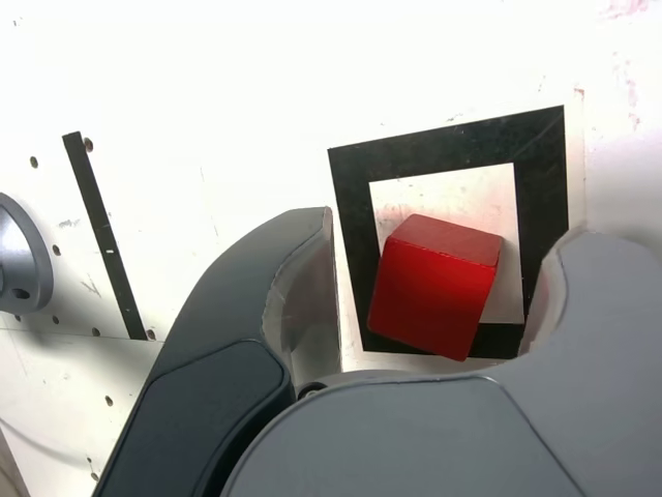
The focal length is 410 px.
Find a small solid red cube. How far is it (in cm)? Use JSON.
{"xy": [438, 264], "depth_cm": 14.6}
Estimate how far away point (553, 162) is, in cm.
15.3
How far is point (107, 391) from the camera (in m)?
0.338
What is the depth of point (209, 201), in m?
0.230
